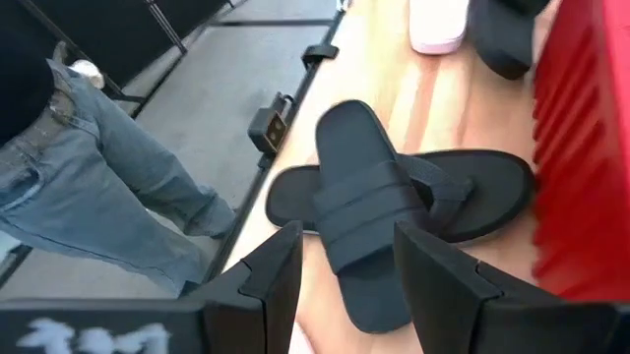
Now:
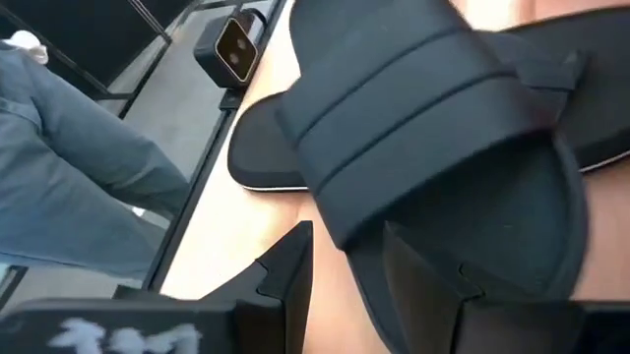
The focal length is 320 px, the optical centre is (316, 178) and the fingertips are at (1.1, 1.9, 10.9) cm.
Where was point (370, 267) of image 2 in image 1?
[354, 286]
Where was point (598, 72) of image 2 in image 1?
[481, 190]
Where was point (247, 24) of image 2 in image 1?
[281, 107]
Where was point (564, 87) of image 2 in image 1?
[458, 199]
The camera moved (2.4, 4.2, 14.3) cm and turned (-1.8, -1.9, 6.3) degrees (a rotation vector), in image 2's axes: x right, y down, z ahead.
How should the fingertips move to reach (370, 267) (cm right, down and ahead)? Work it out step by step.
Same point in image 1: (354, 286)
Lens distortion: small
Without the rotation = (354, 286) rotated by (1.8, 1.9, -6.3) degrees = (375, 270)
Shift in x = 375 - 370 = 5 px, too small to triangulate
Depth ≈ 11.9 cm
Right of the camera = (x - centre x) × depth / focal length = (370 - 316) × 11.9 / 320 = 2.0 cm
Down from the camera = (y - centre y) × depth / focal length = (267 - 178) × 11.9 / 320 = 3.3 cm
From the fingertips = (right, down, depth) - fingertips = (2.0, 3.3, 11.9) - (1.1, 1.9, 10.9) = (0.9, 1.4, 1.0) cm
Would closing now pinch that exact spot? maybe
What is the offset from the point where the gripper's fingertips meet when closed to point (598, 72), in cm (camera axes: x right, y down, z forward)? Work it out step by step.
Same point in image 1: (481, 190)
Lens distortion: small
Without the rotation = (481, 190) rotated by (1.8, 1.9, -6.3) degrees = (494, 161)
Shift in x = 494 - 598 = -104 px
Pixels from centre = 494 - 316 = 178 px
Depth = (focal length × move right - pixels from centre × move ahead) / shift = (320 × 2.4 - 178 × 14.3) / (-104) = (768 - 2545.4) / (-104) = -1777.4 / (-104) = 17.1 cm
Right of the camera ≈ 15.3 cm
Down from the camera ≈ -5.8 cm
From the fingertips = (right, down, depth) - fingertips = (15.3, -5.8, 17.1) - (1.1, 1.9, 10.9) = (14.2, -7.7, 6.2) cm
Would closing now pinch that exact spot? no
